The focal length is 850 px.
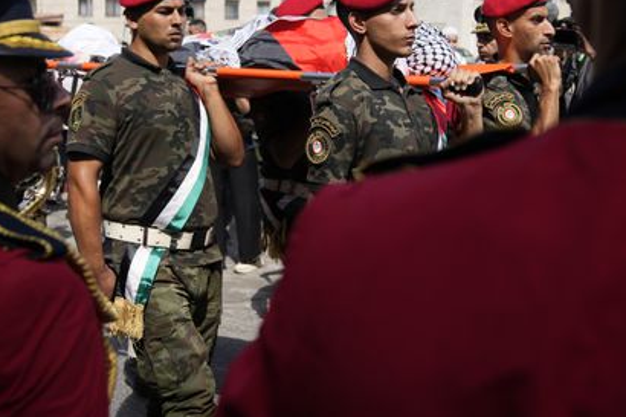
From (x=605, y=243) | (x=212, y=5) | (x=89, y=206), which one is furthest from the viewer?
(x=212, y=5)

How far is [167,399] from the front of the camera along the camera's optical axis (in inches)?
150

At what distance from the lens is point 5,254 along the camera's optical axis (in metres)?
1.63

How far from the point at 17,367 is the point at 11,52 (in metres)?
0.67

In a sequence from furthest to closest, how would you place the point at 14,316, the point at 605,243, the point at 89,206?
the point at 89,206
the point at 14,316
the point at 605,243

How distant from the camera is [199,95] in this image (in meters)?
4.16

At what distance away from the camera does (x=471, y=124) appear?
396 centimetres

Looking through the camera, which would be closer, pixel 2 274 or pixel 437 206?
pixel 437 206

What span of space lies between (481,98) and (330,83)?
87 centimetres

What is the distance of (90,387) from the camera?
170 cm

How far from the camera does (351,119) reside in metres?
3.77

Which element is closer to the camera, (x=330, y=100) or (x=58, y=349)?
(x=58, y=349)

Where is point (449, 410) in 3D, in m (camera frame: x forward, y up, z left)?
(0.82, -0.19, -0.13)

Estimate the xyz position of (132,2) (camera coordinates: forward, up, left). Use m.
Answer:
(4.15, 1.03, 0.90)

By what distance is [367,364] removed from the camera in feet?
2.82

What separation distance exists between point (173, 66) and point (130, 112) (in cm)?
59

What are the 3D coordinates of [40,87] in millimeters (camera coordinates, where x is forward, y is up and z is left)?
(1908, 274, 617)

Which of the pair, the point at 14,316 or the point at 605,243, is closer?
the point at 605,243

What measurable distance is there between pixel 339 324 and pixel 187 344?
3.04 m

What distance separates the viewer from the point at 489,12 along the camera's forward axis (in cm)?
523

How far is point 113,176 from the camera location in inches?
157

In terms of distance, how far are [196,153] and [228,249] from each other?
449 centimetres

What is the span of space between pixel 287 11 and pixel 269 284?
8.10 ft
